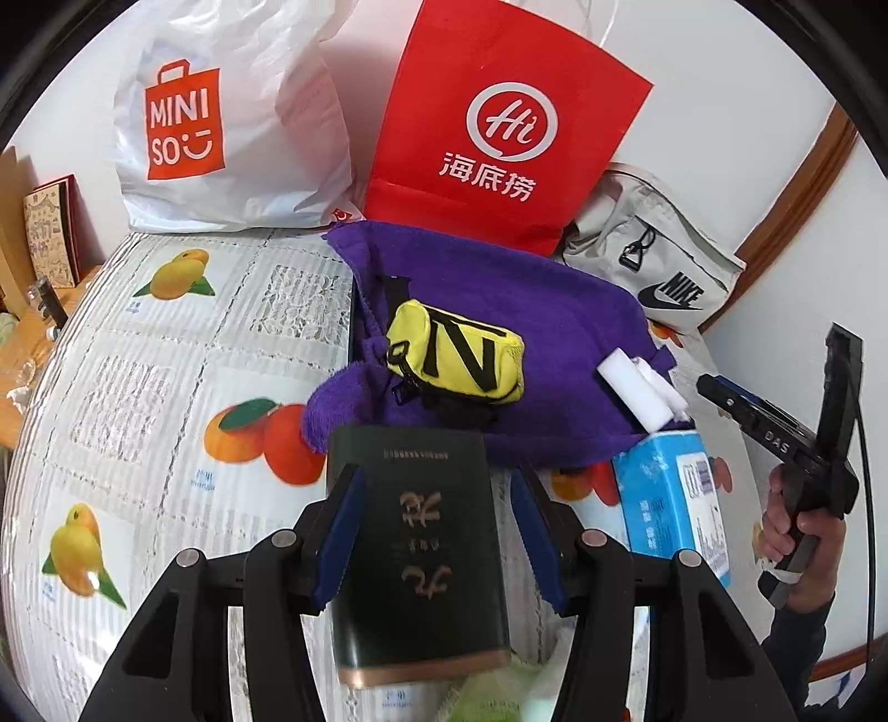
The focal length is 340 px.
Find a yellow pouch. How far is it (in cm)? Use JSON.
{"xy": [442, 352], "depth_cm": 24.5}
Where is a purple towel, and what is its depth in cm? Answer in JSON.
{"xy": [571, 317], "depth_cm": 35.5}
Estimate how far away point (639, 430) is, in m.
0.29
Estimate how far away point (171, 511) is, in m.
0.14
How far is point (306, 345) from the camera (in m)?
0.23
